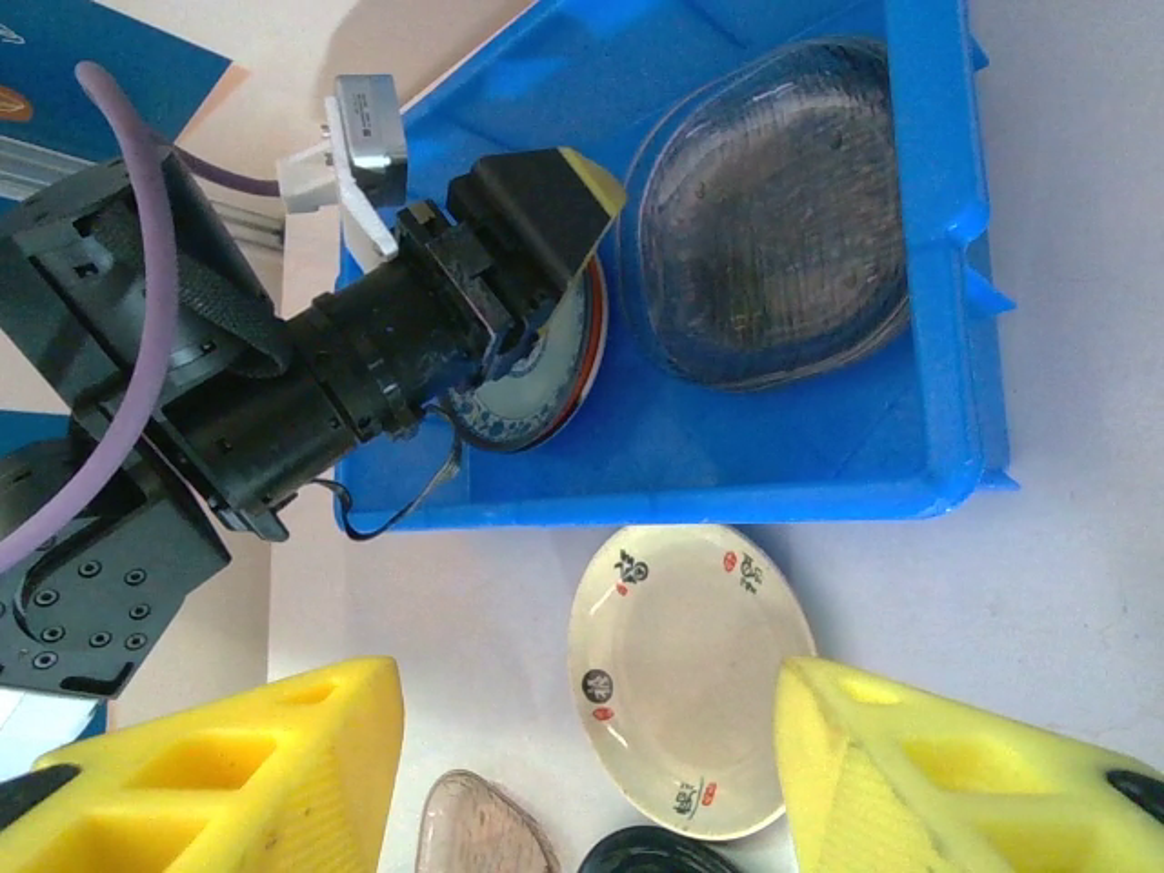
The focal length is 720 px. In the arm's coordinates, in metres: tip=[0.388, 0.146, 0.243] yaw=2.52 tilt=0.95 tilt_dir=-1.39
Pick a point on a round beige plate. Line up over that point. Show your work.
Round beige plate: at (688, 628)
Where the gripper would land: (1038, 595)
Offset right in the image ~ -0.153 m
Offset up in the image ~ -0.025 m
Image right, in the arm's axes = (cos(yaw), sin(yaw)) = (cos(2.52), sin(2.52)) = (-0.813, 0.582)
Image up, in the arm's axes = (-sin(yaw), cos(yaw)) = (-0.582, -0.813)
Move = offset right * image right + offset up * image up = -0.153 * (-0.813, 0.582) + (-0.025) * (-0.582, -0.813) = (0.139, -0.069) m
Goal = tip + move = (0.388, 0.146) + (0.139, -0.069) = (0.527, 0.077) m
Distance to move = sqrt(0.139**2 + (-0.069)**2) = 0.155 m
Lined up to begin with (within 0.02 m)? 0.155 >= 0.02, so no
